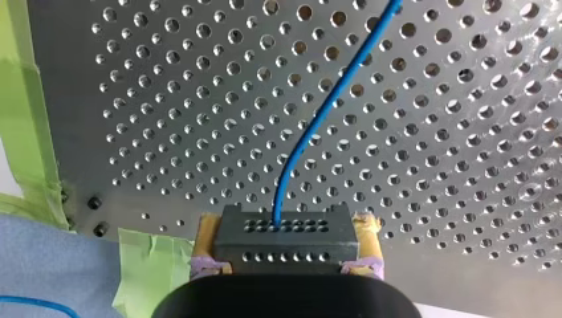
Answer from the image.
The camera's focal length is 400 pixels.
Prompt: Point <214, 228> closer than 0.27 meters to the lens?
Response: yes

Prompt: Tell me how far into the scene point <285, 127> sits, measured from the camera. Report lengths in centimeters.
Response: Somewhere near 27.3 centimeters.

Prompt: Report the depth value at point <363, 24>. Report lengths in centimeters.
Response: Depth: 23.1 centimeters.

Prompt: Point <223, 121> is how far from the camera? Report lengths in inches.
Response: Around 10.9 inches.

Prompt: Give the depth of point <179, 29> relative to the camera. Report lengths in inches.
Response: The camera is 9.8 inches from point <179, 29>.

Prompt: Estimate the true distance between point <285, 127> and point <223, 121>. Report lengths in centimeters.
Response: About 4.4 centimeters, straight-line.

